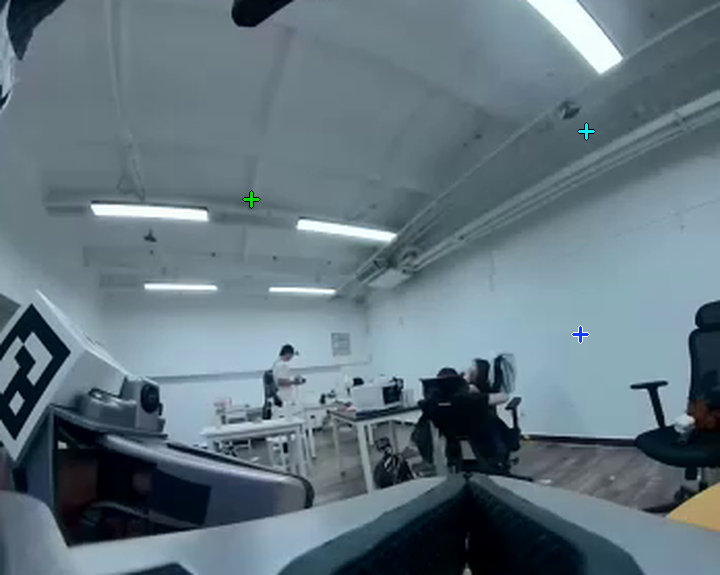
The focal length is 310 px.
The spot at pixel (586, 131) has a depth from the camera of 2.44m.
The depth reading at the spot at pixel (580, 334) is 2.59m.
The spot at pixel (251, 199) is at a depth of 4.31m.
